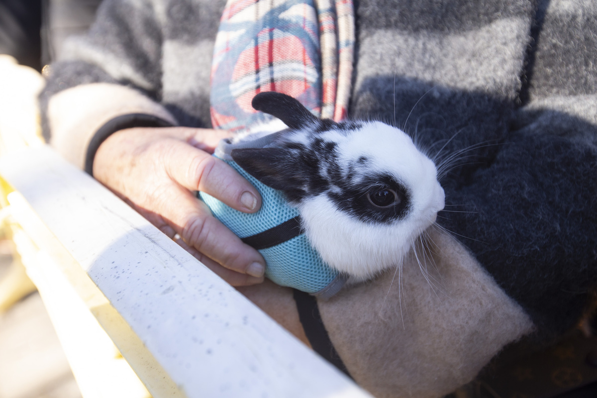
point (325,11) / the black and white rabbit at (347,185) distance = 143 mm
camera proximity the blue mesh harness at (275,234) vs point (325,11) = the blue mesh harness at (275,234)
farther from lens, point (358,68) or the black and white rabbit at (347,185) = point (358,68)
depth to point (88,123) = 321 mm
